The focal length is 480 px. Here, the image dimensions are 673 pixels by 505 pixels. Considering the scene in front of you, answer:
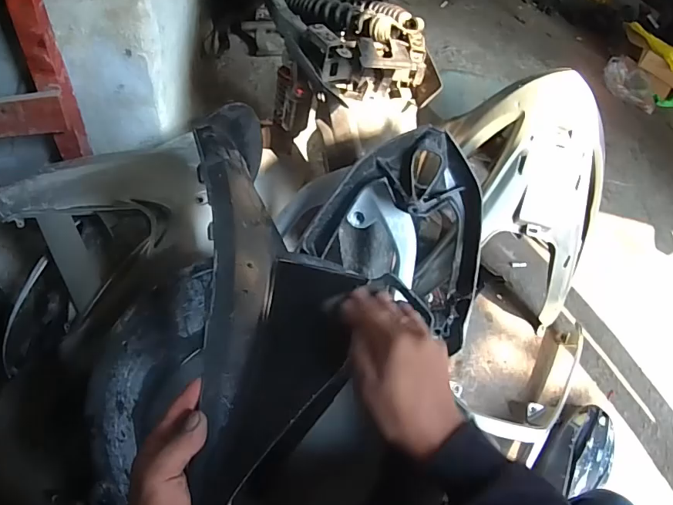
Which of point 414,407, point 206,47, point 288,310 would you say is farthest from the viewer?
point 206,47

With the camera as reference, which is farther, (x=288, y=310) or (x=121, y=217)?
(x=121, y=217)

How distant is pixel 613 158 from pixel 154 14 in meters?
1.411

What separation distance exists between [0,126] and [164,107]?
0.334 meters

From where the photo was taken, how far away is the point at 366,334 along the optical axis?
373 mm

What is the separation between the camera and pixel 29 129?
0.741 meters

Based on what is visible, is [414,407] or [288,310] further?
[288,310]

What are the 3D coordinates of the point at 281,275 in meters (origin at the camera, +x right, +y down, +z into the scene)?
(-0.050, 0.021, 0.434)

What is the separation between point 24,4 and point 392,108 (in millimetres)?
622

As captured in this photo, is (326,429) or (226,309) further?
(326,429)

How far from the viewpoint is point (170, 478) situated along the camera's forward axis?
270mm

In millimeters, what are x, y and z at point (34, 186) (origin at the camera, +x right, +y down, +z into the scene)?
(-462, -117, 628)

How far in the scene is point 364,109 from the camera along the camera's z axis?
2.449 ft

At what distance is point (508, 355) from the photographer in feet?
3.099

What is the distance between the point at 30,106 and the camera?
0.699 m

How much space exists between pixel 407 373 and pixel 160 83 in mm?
736

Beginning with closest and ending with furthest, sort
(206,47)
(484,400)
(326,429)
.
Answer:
1. (326,429)
2. (484,400)
3. (206,47)

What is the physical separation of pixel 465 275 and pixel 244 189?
18.09 inches

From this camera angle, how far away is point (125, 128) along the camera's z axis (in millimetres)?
891

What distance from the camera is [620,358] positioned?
97.9 centimetres

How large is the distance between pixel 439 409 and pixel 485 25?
1750 mm

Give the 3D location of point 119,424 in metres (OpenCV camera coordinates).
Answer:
(-0.270, 0.215, 0.524)

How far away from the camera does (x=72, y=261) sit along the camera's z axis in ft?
2.030
